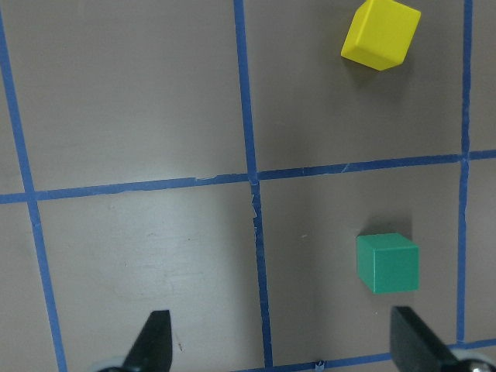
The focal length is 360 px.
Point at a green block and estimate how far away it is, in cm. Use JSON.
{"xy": [386, 256], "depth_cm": 36.5}
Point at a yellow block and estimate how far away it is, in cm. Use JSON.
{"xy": [377, 42], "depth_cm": 33.2}
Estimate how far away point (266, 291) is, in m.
0.417
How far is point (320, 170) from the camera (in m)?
0.398
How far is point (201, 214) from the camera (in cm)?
39.7
